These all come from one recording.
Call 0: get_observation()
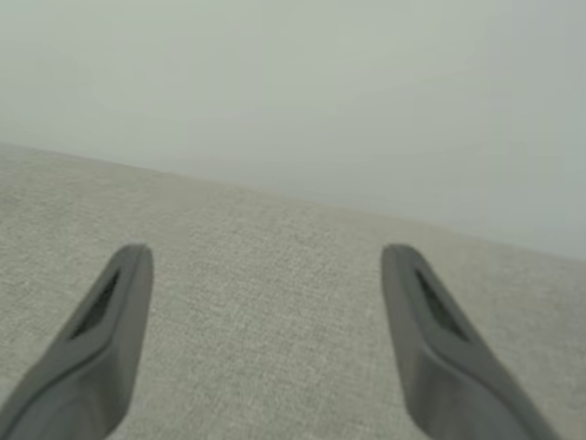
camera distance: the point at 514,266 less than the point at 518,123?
yes
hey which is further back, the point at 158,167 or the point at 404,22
the point at 158,167
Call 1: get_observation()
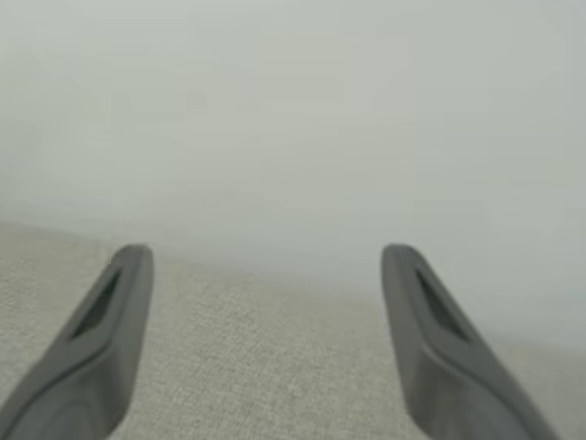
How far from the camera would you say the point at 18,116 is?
620 millimetres
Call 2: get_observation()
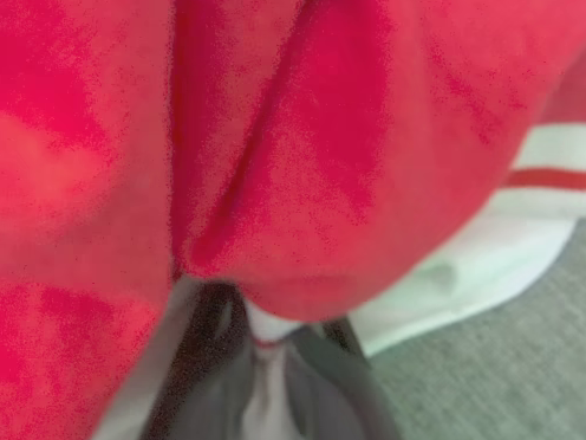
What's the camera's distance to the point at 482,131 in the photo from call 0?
475 millimetres
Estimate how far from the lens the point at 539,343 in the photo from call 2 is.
93 millimetres
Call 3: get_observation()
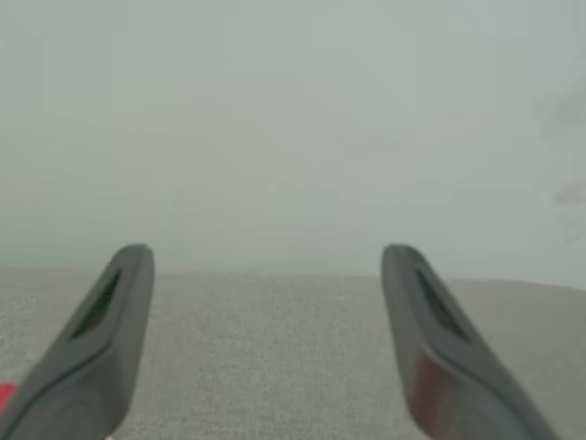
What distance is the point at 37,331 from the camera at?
373 millimetres
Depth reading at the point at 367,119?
606 millimetres
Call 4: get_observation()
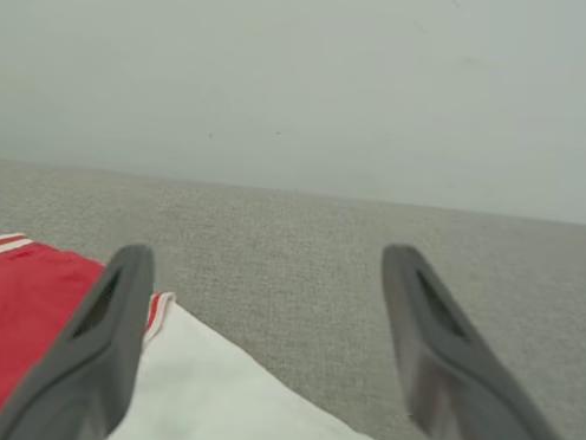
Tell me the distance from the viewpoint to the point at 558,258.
373 millimetres
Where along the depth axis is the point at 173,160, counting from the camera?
594 millimetres
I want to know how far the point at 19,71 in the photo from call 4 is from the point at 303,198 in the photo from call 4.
344 millimetres
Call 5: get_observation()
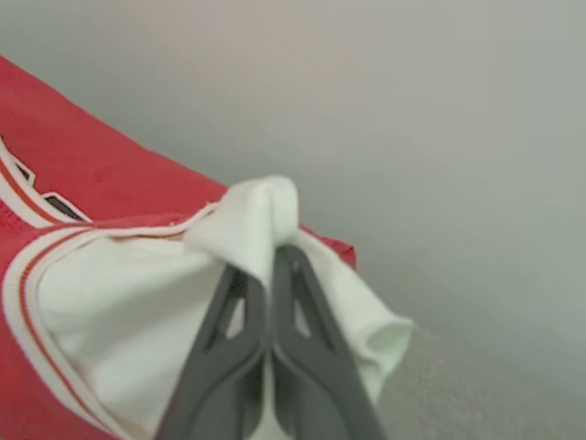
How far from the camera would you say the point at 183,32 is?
432 millimetres
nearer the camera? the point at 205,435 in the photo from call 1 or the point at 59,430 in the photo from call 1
the point at 59,430 in the photo from call 1
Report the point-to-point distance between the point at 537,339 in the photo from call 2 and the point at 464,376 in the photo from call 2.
13 millimetres
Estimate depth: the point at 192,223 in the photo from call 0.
310 millimetres
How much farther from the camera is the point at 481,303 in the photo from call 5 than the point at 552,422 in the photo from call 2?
375 millimetres
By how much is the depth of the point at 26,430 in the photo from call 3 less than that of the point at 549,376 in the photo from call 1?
250 millimetres
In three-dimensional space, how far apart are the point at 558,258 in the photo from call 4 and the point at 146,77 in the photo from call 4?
397 millimetres
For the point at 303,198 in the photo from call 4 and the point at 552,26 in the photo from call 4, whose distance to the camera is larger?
the point at 552,26 in the photo from call 4
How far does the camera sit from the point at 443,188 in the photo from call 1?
510 millimetres
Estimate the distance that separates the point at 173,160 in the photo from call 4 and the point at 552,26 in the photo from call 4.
377 millimetres
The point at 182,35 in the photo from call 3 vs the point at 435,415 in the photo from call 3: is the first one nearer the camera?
no
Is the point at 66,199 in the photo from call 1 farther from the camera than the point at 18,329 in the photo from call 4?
yes
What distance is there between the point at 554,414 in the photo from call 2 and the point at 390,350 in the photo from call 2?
28 millimetres
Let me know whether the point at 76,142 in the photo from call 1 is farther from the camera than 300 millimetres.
yes
